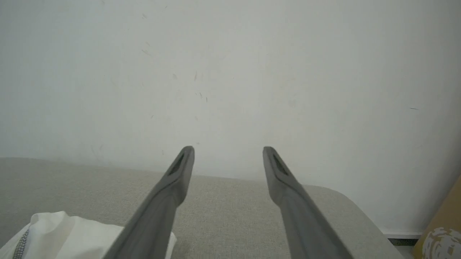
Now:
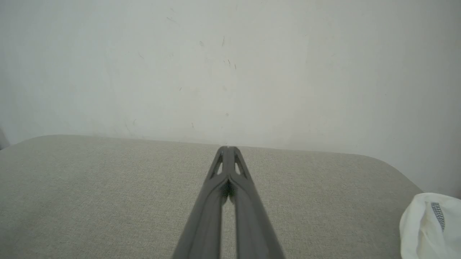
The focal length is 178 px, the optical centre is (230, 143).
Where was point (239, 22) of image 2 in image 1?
[211, 60]
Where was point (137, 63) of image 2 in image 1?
[108, 89]
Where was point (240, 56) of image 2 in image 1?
[211, 91]
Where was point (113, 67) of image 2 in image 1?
[82, 91]
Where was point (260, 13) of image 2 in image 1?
[230, 54]
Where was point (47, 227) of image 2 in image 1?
out of view
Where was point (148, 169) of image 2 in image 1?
[106, 203]
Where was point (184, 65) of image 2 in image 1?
[156, 94]
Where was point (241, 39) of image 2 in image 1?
[212, 75]
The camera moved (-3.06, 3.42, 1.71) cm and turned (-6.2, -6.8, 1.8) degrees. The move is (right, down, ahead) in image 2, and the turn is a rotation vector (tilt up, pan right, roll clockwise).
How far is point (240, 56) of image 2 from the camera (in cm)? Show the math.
Match in image 1: (211, 91)
Lens distortion: small
With the camera's turn undone = (211, 91) rotated by (6.2, 6.8, -1.8) degrees = (230, 70)
Shift in y = 70 − 56 = 14 px
Pixels from centre = 70 − 143 = -73 px
Depth = (focal length × move down − pixels from centre × move ahead) ÷ shift = (178 × 3.42 − (-73) × 1.71) ÷ 14 = (608.76 − (-124.83)) ÷ 14 = 733.59 ÷ 14 = 52.4 cm
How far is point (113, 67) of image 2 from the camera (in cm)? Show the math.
Match in image 1: (82, 91)
Lens distortion: too large to triangulate
Depth ≈ 57.7 cm
